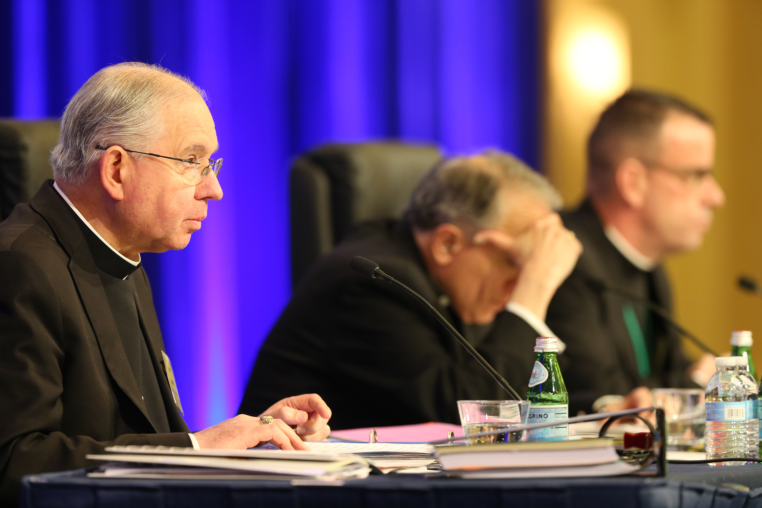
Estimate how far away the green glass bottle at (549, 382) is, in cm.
612.1
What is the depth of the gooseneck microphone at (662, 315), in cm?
701.1
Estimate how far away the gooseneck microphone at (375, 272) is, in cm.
620.0
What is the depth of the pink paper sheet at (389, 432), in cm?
642.0
